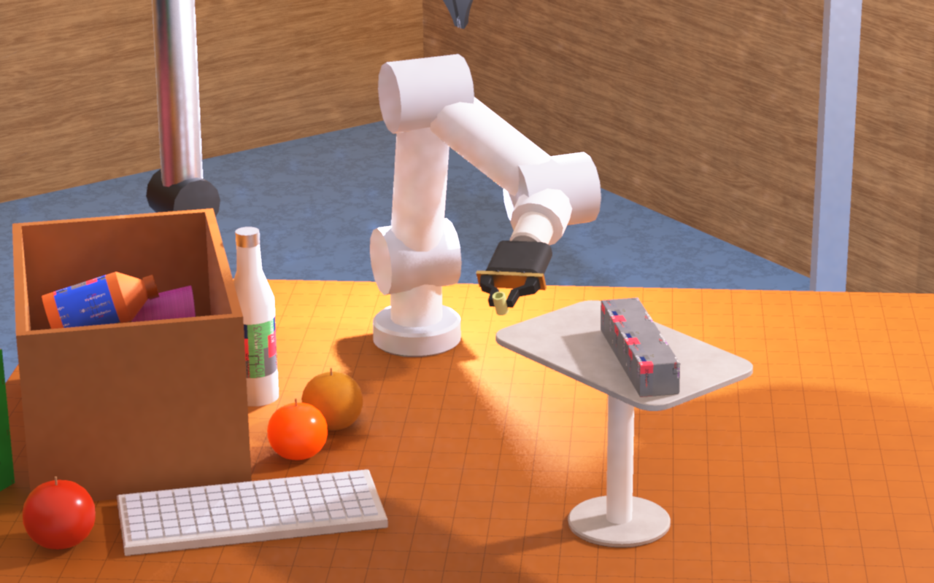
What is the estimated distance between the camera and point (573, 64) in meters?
6.272

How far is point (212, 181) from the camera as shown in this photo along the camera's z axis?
6.376m

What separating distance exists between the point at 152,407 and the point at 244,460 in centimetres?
13.1

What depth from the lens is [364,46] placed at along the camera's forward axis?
22.205 feet

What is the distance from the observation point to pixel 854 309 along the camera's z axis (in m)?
3.188

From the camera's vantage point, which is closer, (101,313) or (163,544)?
(163,544)

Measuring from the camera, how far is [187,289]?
2.901 metres

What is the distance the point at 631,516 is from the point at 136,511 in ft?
1.878

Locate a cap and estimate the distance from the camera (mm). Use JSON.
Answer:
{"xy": [500, 303], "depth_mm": 2750}

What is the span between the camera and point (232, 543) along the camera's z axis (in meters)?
2.555

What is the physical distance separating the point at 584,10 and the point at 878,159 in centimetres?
115.1

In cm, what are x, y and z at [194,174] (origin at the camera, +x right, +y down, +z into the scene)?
(-38.0, -16.3, 313.1)

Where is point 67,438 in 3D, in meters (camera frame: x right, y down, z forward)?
(-0.467, 0.172, 2.625)

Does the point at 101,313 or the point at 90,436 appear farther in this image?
the point at 101,313

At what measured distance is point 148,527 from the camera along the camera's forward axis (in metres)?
2.561

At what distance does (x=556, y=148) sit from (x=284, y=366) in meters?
3.481

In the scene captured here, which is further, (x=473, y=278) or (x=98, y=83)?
(x=98, y=83)

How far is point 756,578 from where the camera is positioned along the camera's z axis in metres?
2.473
